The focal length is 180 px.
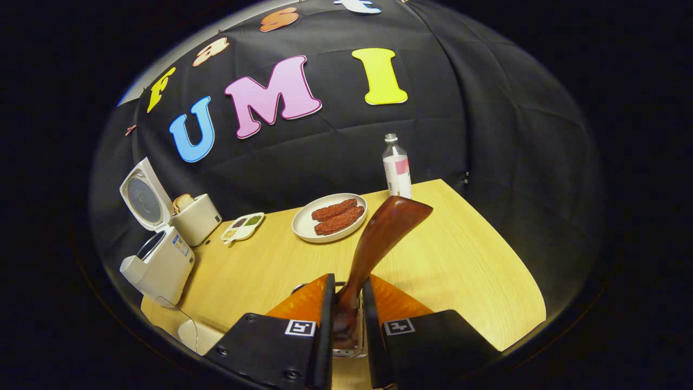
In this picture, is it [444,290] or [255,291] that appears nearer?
[444,290]

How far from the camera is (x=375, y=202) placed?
1.557 feet

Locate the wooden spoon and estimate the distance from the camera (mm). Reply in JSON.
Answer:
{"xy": [379, 244], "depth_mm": 99}

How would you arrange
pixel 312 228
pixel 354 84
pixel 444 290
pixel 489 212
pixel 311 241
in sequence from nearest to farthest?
pixel 444 290, pixel 311 241, pixel 312 228, pixel 354 84, pixel 489 212

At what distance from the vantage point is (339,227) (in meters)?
0.388

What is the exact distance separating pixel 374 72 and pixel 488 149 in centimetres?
55.8

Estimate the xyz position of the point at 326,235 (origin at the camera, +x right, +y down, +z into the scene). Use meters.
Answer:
(-0.047, 0.095, 0.392)

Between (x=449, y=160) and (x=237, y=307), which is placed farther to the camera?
(x=449, y=160)

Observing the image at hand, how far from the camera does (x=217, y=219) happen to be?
631mm

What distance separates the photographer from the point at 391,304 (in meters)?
0.085

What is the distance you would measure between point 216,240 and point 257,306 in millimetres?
434

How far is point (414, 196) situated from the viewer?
1.453 ft

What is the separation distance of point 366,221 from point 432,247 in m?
0.175

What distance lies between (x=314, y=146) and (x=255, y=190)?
0.337 m

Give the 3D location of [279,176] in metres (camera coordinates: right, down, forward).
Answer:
(-0.270, -0.103, 0.653)

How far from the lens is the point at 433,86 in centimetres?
49.1

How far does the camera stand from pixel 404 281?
0.228m

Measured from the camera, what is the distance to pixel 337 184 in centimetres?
67.9
